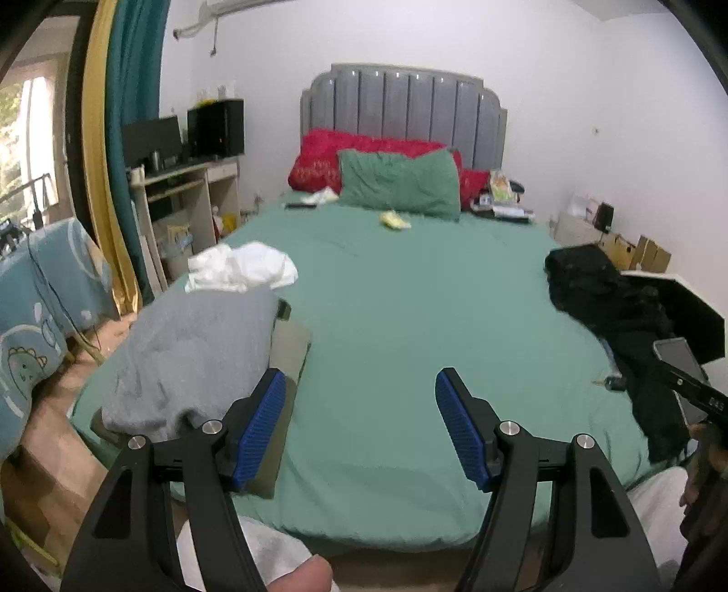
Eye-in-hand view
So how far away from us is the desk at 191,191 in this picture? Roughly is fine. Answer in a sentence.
The desk at 191,191 has a depth from the camera of 158 cm.
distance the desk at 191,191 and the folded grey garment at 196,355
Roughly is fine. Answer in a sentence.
The actual distance between the desk at 191,191 and the folded grey garment at 196,355 is close to 176 cm.
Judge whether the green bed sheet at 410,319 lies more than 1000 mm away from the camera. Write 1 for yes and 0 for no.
0
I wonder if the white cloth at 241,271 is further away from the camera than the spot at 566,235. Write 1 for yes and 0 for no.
0
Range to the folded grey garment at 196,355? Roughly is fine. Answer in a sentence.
The folded grey garment at 196,355 is at a depth of 33 cm.
